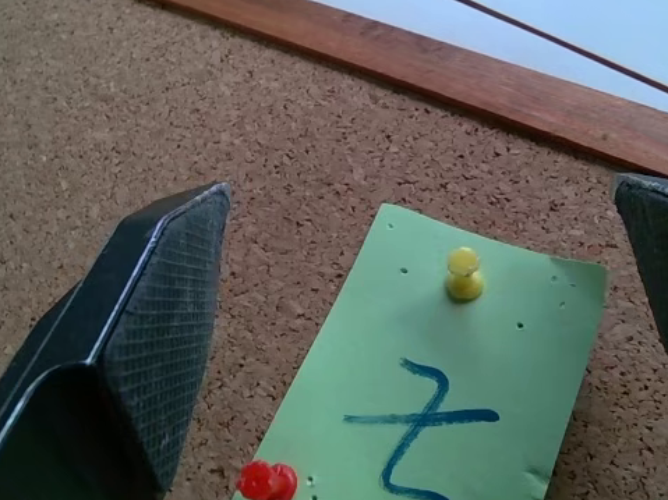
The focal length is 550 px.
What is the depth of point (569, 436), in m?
0.101
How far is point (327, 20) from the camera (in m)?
0.161
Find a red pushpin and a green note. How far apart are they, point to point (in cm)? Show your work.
Red pushpin: pixel (267, 485), depth: about 9.1 cm
Green note: pixel (467, 385), depth: about 10.7 cm
Offset across the image: about 3.8 cm
Depth offset = 10.7 - 9.1 = 1.6 cm
Distance = sqrt(offset across the image^2 + depth offset^2) = sqrt(3.8^2 + 1.6^2) = 4.1 cm
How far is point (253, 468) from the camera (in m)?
0.092
